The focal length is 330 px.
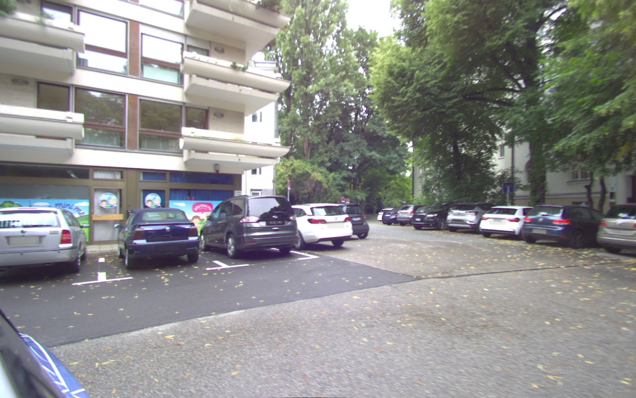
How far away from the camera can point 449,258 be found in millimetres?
8764

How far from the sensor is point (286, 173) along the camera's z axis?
34151mm

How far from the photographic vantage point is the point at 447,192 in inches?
1091

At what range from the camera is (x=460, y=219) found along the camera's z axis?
54.0 feet

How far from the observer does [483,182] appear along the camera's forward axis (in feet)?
69.2

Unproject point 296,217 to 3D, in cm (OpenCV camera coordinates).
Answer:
(-48, 54, 940)

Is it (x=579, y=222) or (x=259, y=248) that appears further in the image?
(x=579, y=222)

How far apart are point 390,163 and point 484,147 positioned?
587 inches

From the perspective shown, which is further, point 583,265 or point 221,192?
point 221,192

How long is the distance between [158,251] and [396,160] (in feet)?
117

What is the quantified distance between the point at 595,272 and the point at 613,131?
13.3 ft

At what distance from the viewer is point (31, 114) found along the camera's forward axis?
9.91 m

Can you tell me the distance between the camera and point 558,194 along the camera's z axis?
23961mm

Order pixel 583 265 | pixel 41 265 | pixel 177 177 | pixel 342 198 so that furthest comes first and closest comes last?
pixel 342 198, pixel 177 177, pixel 583 265, pixel 41 265

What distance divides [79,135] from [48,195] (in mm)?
2672

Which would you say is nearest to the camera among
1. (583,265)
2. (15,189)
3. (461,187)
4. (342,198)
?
(583,265)

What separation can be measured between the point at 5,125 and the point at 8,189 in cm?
247

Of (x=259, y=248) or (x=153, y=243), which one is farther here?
(x=259, y=248)

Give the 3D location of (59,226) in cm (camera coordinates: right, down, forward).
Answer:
(-511, 56, 665)

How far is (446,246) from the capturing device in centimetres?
1131

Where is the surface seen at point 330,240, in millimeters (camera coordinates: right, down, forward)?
(536, 1269, 10194)

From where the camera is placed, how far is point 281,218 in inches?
351

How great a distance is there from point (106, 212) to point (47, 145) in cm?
308
